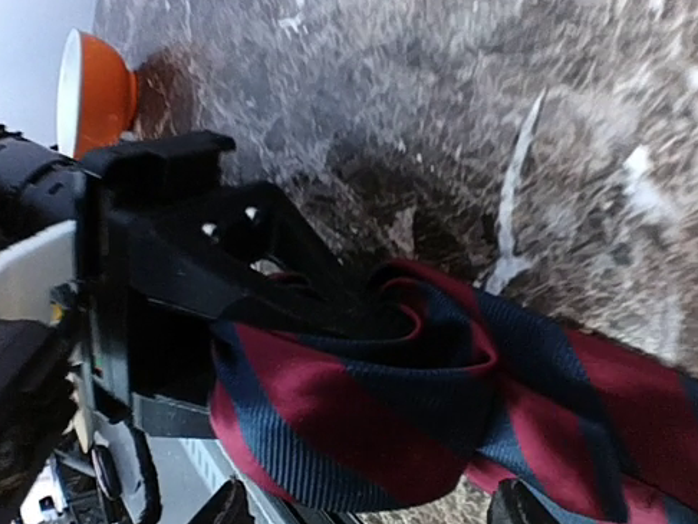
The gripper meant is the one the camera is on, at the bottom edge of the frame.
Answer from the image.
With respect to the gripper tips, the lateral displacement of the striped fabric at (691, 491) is 77 millimetres right.
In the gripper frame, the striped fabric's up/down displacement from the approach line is 3 millimetres down.
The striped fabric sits 91 millimetres from the camera.
